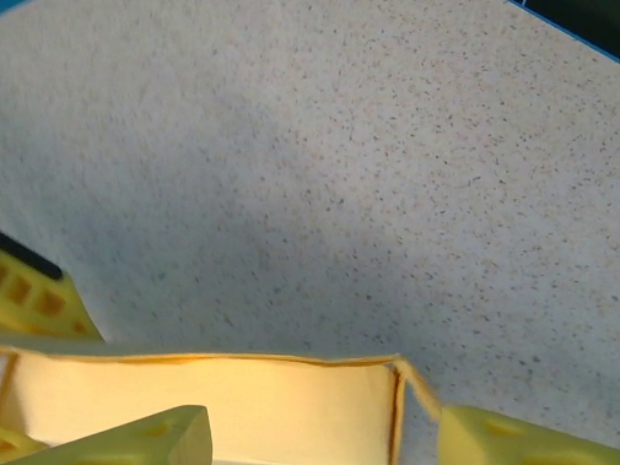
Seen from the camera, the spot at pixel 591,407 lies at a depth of 27.4 centimeters.
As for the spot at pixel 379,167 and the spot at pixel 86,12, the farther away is the spot at pixel 86,12.
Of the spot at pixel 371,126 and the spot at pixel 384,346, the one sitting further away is the spot at pixel 371,126.
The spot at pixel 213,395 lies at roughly 16.8 centimeters from the camera.
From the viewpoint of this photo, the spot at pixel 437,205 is 35.4 centimeters away.
